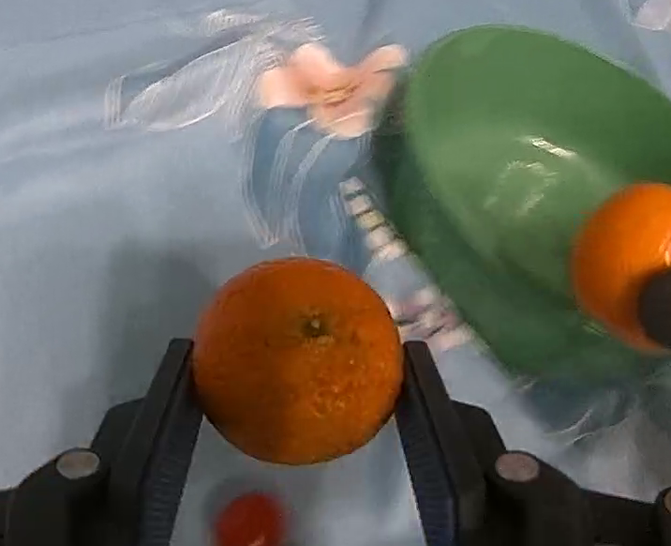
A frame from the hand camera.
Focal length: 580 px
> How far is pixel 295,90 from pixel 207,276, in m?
Roughly 0.112 m.
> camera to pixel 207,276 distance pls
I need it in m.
About 0.261 m.
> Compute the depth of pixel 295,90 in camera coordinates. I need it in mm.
It's roughly 297 mm from the lens.
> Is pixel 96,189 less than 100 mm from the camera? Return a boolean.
false
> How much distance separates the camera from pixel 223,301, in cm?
I'd say 10.6 cm.
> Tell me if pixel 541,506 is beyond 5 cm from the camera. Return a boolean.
true
